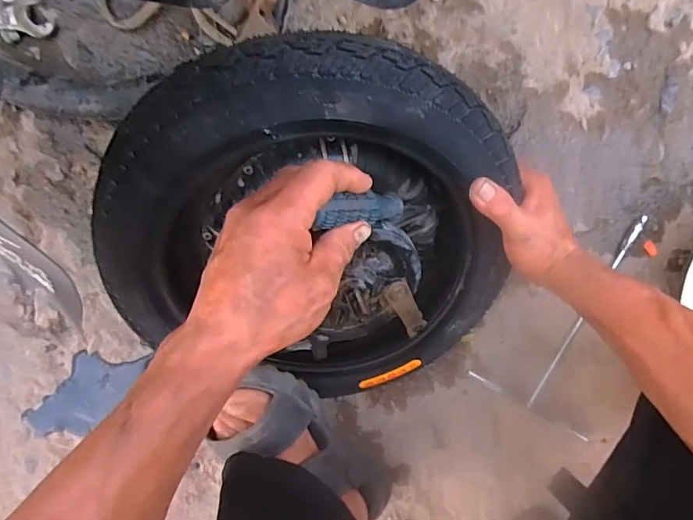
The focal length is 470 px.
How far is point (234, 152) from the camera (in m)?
0.36
